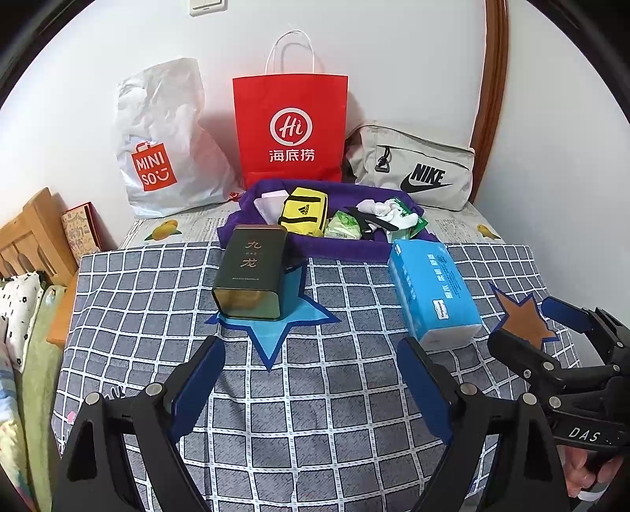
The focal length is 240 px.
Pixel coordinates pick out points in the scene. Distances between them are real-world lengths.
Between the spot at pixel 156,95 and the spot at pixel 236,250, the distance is 32.3 cm.
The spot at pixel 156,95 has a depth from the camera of 26.3 cm.
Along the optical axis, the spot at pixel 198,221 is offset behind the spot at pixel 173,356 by 19.9 cm.
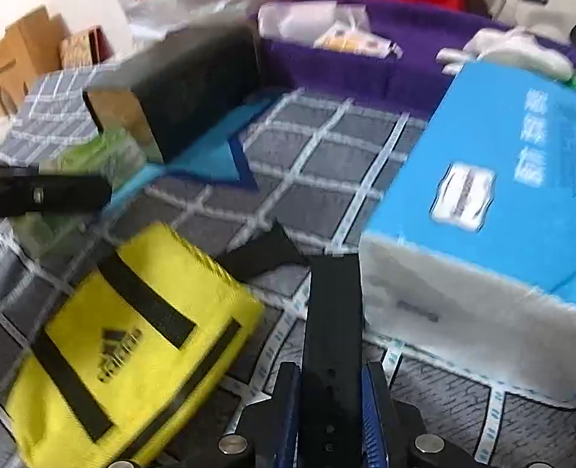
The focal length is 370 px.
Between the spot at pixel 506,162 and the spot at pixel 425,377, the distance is 8.1 cm.
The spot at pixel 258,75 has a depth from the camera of 28.0 cm.
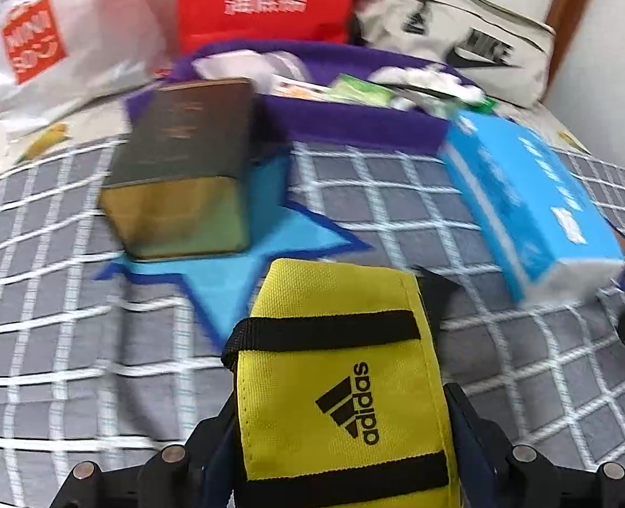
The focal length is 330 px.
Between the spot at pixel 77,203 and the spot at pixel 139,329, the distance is 13.1 cm.
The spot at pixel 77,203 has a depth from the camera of 20.8 cm.
